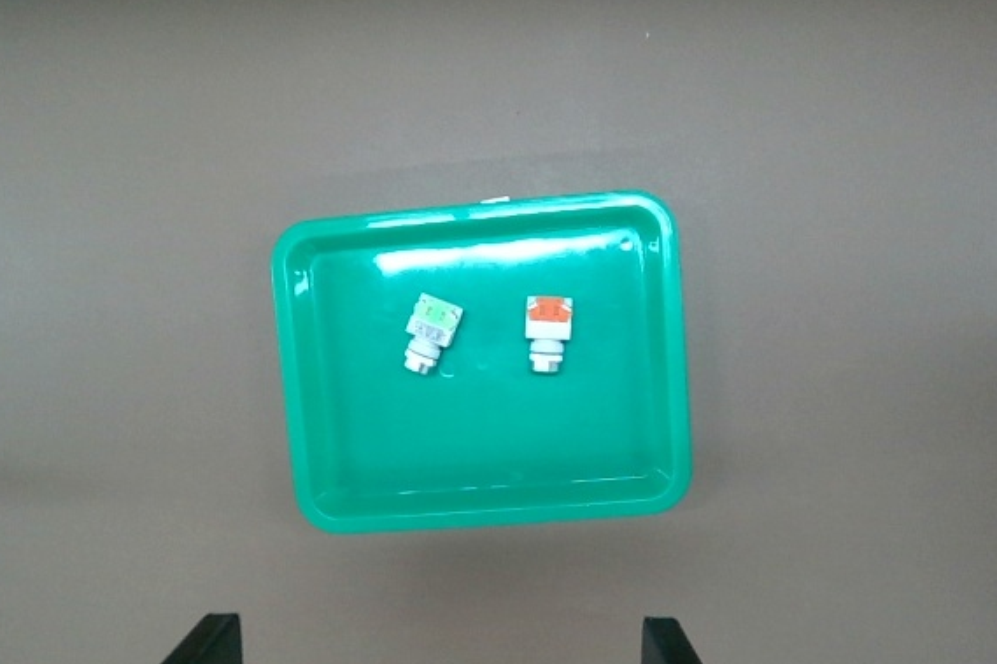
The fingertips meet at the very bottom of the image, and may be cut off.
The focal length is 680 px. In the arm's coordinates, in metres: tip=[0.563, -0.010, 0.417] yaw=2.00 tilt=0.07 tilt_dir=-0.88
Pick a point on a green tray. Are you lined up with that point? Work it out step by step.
Green tray: at (482, 473)
Spot straight below the gripper: (511, 394)
Offset right in the picture ≈ -0.026 m
Offset up in the picture ≈ -0.068 m
Picture right, in the arm's axes = (cos(yaw), sin(yaw)) = (cos(2.00), sin(2.00)) = (-0.416, 0.909)
Picture up, in the arm's axes = (-sin(yaw), cos(yaw)) = (-0.909, -0.416)
Move = offset right × picture right + offset up × picture up = -0.026 × (-0.416, 0.909) + (-0.068) × (-0.909, -0.416) = (0.073, 0.005) m
Goal = tip + move = (0.563, -0.010) + (0.073, 0.005) = (0.636, -0.005) m
Distance to move = √(0.073² + 0.005²) = 0.073 m
Lined up (within 0.02 m)? 0.073 ≥ 0.02, so no
